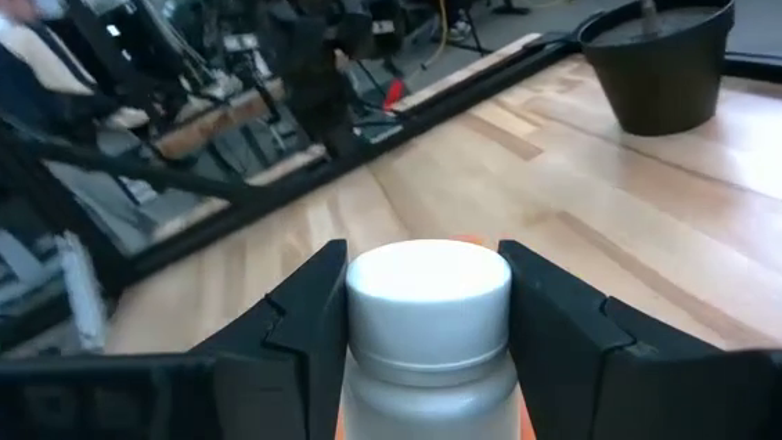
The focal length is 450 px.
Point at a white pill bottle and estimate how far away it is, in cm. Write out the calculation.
Location: (431, 371)
Opposite edges: (350, 339), (507, 339)
Apparent size = 507 − 350 = 157 px
Actual size ≈ 3.2 cm
Distance = focal length × actual size ÷ apparent size = 450 × 3.2 ÷ 157 = 9.2 cm
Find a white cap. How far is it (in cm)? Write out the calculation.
Location: (428, 285)
Opposite edges: (349, 312), (508, 312)
Apparent size = 508 − 349 = 159 px
Actual size ≈ 3.2 cm
Distance = focal length × actual size ÷ apparent size = 450 × 3.2 ÷ 159 = 9.1 cm
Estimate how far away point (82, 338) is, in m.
0.536
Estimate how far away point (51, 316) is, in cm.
62.4
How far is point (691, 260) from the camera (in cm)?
29.0
